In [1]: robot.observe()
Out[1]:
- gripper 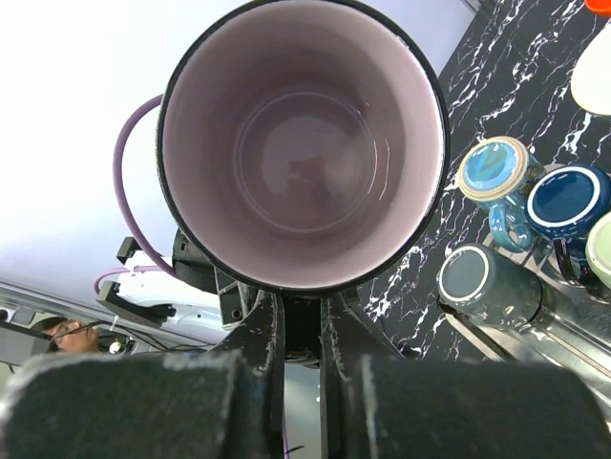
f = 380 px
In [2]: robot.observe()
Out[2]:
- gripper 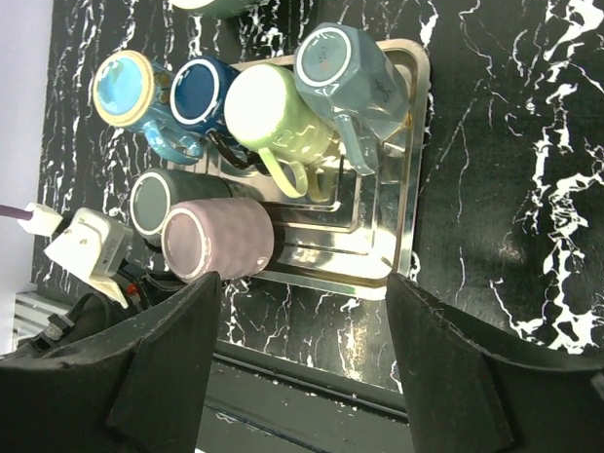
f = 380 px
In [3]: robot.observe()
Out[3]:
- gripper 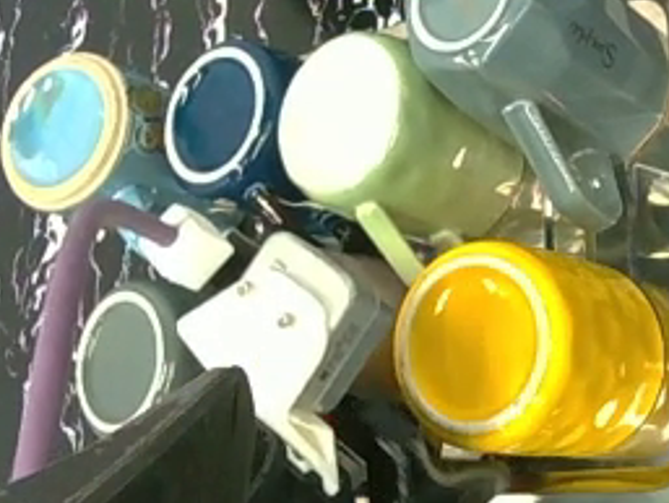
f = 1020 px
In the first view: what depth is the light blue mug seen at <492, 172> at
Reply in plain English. 17.1 in or so.
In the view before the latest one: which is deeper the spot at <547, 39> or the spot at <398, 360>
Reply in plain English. Farther: the spot at <547, 39>
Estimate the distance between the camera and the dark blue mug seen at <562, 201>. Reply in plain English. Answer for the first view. About 15.2 in from the camera.
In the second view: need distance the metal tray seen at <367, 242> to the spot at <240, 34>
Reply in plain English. 12.5 in
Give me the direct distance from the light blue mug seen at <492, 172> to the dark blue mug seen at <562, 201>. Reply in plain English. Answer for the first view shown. Around 3.1 in.
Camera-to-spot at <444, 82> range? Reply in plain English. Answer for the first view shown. Its depth is about 31.7 in.
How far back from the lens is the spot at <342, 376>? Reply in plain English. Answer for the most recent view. 12.5 in from the camera.
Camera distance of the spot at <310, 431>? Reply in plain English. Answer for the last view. Close to 12.6 in.
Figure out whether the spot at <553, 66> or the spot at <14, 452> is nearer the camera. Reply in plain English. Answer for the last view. The spot at <553, 66> sits closer.
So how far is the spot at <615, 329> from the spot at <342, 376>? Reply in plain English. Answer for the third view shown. The distance is about 5.0 in.
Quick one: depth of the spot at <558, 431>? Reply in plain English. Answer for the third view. 14.9 in or so.
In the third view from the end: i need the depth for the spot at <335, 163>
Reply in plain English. About 5.9 in from the camera.
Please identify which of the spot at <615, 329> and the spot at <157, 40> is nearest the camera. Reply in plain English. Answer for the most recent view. The spot at <615, 329> is in front.
